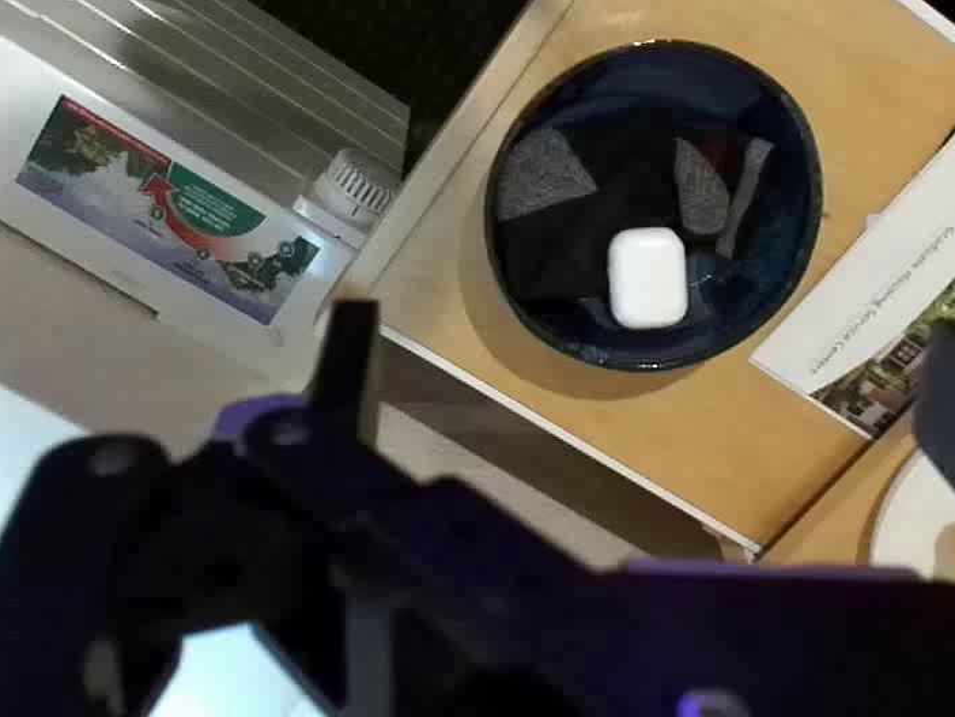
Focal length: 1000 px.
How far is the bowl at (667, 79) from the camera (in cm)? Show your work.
Physical span ~ 19.5 cm
Edge pixels: (486, 207), (819, 207)
Apparent span = 819 - 486 = 333 px
Depth = focal length * physical span / apparent span = 1000 * 19.5 / 333 = 58.6 cm
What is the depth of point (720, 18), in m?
0.573
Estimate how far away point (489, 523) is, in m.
0.092
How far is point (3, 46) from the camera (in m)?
0.660
